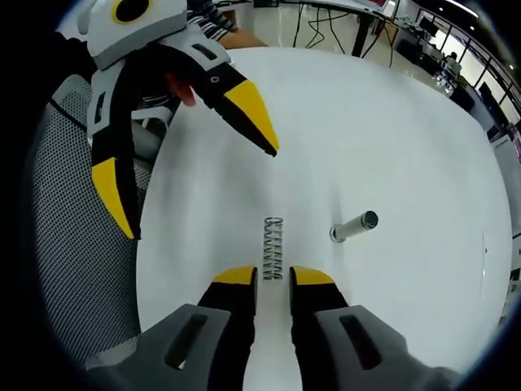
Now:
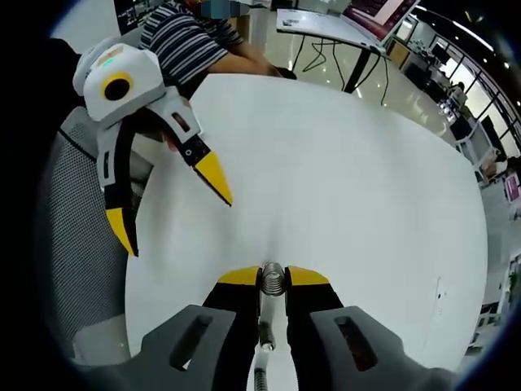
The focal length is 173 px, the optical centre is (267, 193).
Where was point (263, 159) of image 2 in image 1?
[293, 112]
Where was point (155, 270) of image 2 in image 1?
[171, 266]
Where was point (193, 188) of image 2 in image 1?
[213, 152]
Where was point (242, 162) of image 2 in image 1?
[270, 117]
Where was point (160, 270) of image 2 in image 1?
[178, 266]
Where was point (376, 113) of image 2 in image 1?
[388, 74]
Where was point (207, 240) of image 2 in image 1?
[241, 212]
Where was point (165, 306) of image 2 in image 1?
hidden
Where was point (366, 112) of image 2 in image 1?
[379, 74]
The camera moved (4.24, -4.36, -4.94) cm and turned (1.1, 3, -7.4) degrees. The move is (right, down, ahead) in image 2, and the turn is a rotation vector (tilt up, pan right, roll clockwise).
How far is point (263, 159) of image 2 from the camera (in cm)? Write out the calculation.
Same point in image 1: (293, 112)
Lens distortion: too large to triangulate
Depth ≈ 25.7 cm
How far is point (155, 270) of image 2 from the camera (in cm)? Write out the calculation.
Same point in image 1: (171, 266)
Lens distortion: too large to triangulate
Depth ≈ 17.9 cm
